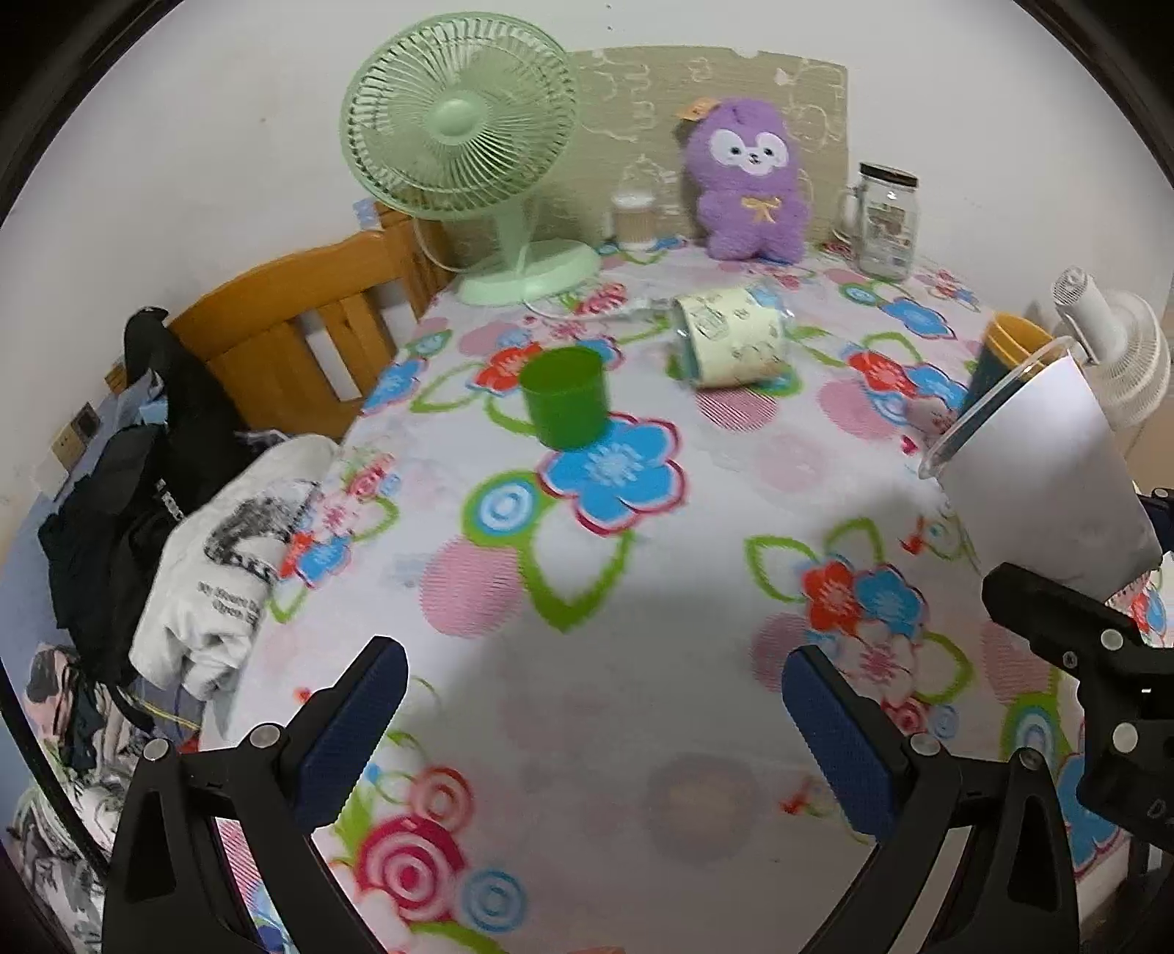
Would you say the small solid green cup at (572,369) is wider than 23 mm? yes
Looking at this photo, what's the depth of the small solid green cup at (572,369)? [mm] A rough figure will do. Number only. 270
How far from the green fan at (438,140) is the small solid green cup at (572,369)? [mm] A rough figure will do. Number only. 250
